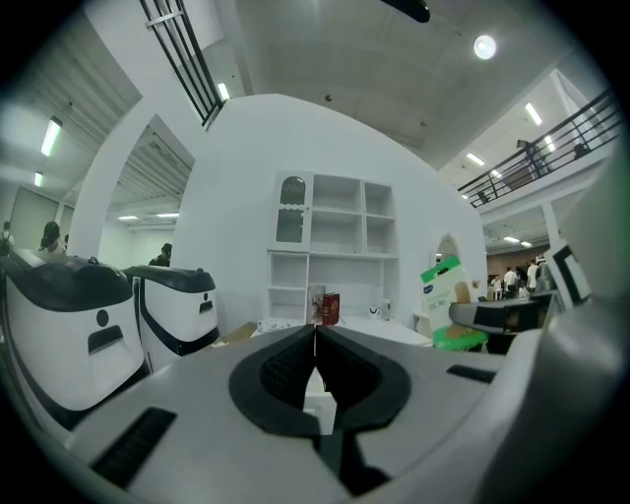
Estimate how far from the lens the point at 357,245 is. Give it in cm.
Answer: approximately 118.4 centimetres
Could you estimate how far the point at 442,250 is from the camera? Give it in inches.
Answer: approximately 53.8 inches
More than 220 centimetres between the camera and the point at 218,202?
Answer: no
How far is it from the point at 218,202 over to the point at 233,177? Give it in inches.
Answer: approximately 12.4 inches
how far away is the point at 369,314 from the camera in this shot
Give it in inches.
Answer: approximately 42.4 inches
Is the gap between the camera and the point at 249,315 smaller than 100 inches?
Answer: yes
